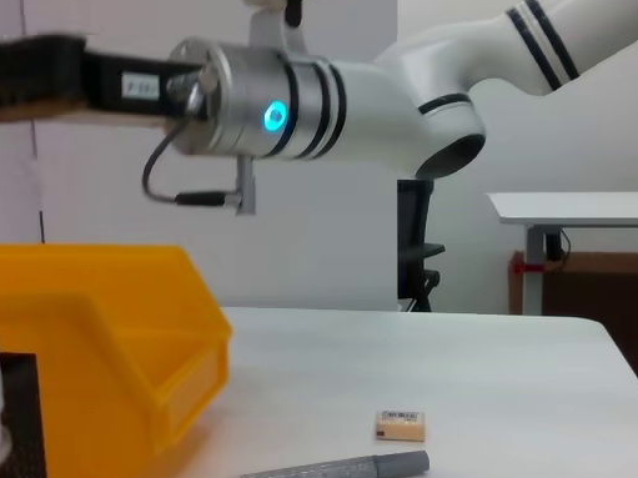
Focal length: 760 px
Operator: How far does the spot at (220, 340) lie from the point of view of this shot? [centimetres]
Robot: 51 centimetres
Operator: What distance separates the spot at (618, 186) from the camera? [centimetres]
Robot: 267 centimetres
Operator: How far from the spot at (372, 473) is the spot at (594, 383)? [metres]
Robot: 0.24 metres
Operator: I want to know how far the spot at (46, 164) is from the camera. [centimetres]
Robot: 86 centimetres
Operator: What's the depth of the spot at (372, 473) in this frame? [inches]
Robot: 17 inches
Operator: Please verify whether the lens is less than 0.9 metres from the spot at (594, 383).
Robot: yes
